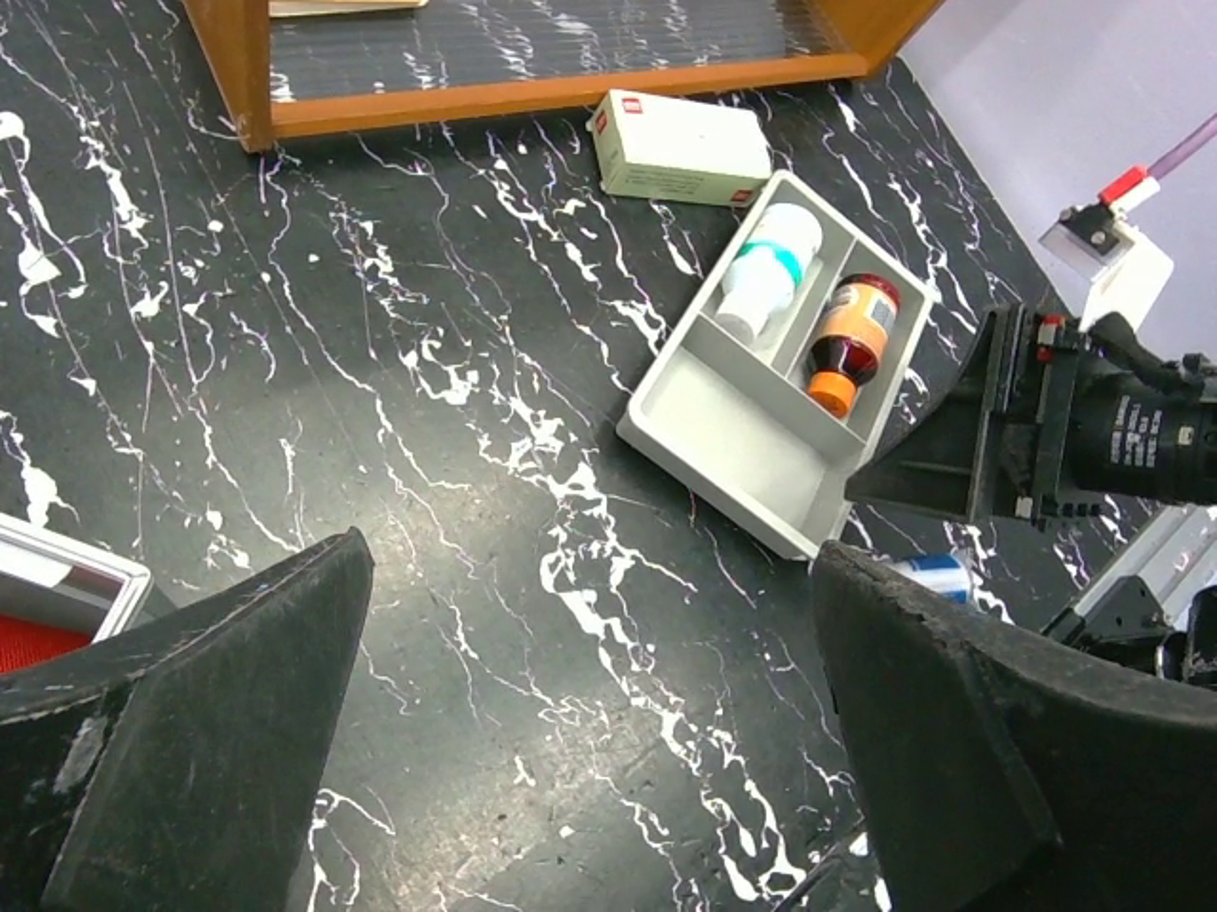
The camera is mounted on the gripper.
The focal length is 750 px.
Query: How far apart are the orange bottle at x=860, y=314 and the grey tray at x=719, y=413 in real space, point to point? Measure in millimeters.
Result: About 113 millimeters apart.
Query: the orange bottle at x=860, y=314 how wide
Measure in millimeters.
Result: 42 millimeters or so.
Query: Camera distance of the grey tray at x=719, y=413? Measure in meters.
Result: It's 0.458 meters away.
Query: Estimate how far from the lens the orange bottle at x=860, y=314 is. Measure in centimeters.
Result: Maybe 47.2 centimeters.
